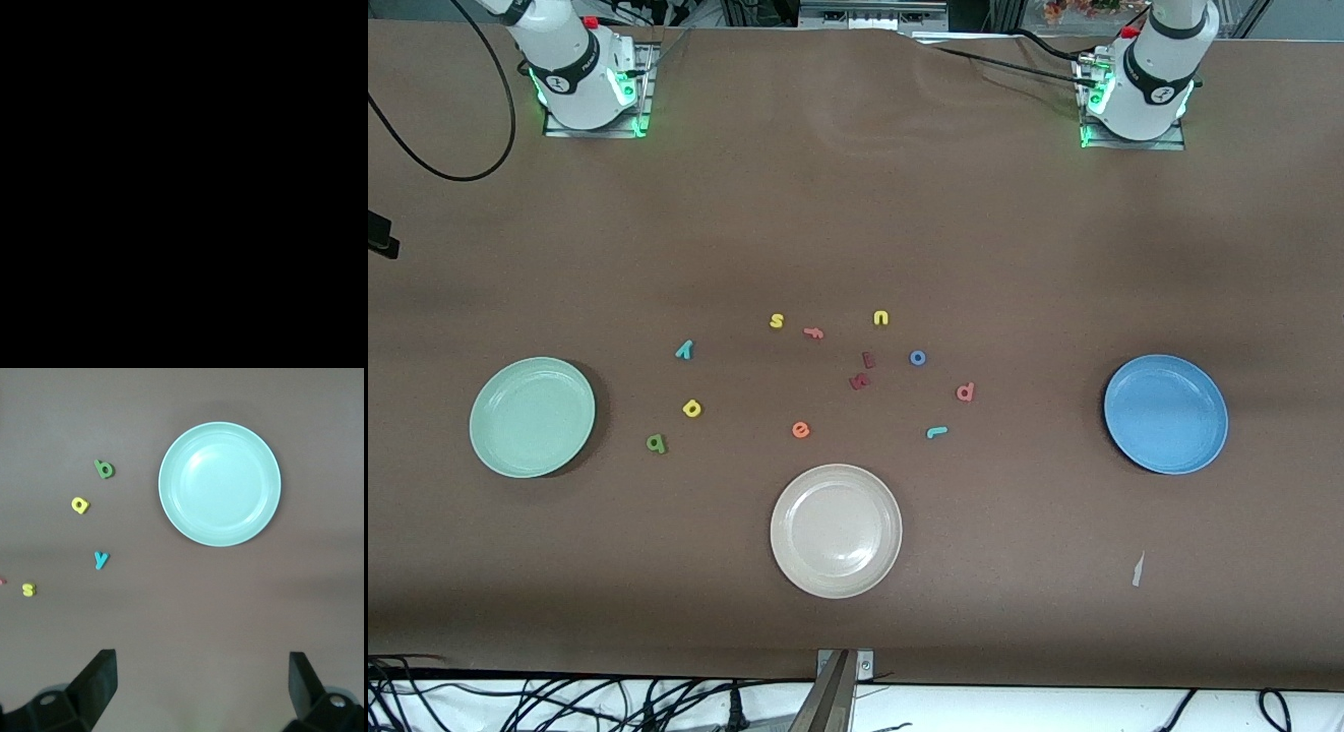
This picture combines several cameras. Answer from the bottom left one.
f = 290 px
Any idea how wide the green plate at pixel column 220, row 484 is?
Around 19.9 centimetres across.

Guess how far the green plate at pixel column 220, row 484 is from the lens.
49.3 centimetres, roughly.

